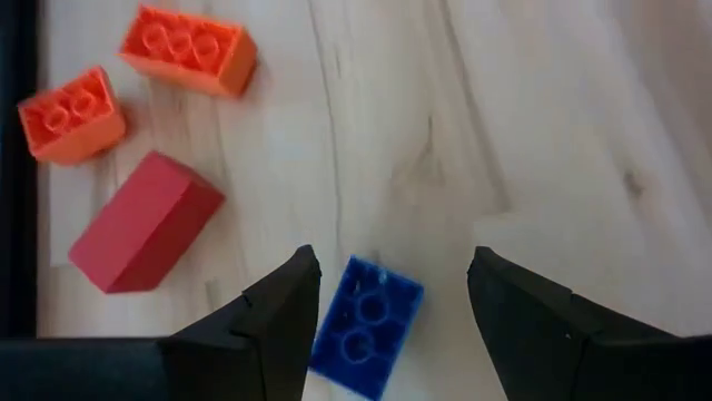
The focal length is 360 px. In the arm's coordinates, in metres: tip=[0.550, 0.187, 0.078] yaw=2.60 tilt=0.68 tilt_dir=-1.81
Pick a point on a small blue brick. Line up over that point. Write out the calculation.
Small blue brick: pixel (367, 328)
Spot straight below the gripper: (406, 277)
Gap right in the picture: about -0.016 m
Gap up in the picture: about -0.019 m
Picture right, in the arm's axes = (cos(yaw), sin(yaw)) = (cos(2.60), sin(2.60)) = (-0.857, 0.516)
Picture up, in the arm's axes = (-sin(yaw), cos(yaw)) = (-0.516, -0.857)
Move = gap right * picture right + gap up * picture up = -0.016 * (-0.857, 0.516) + (-0.019) * (-0.516, -0.857) = (0.024, 0.008) m
Target = tip + move = (0.550, 0.187) + (0.024, 0.008) = (0.574, 0.195) m
Distance to move = sqrt(0.024^2 + 0.008^2) = 0.025 m
Lined up before moving (within 0.02 m)? 0.025 >= 0.02, so no
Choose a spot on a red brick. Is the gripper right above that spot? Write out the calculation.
Red brick: pixel (146, 223)
Spot straight below the gripper: (406, 277)
Gap right in the picture: about -0.111 m
Gap up in the picture: about 0.023 m
Picture right, in the arm's axes = (cos(yaw), sin(yaw)) = (cos(2.60), sin(2.60)) = (-0.857, 0.516)
Picture up, in the arm's axes = (-sin(yaw), cos(yaw)) = (-0.516, -0.857)
Move = gap right * picture right + gap up * picture up = -0.111 * (-0.857, 0.516) + 0.023 * (-0.516, -0.857) = (0.083, -0.077) m
Target = tip + move = (0.550, 0.187) + (0.083, -0.077) = (0.633, 0.110) m
Distance to move = sqrt(0.083^2 + (-0.077)^2) = 0.113 m
Lined up (within 0.02 m)? 0.113 >= 0.02, so no
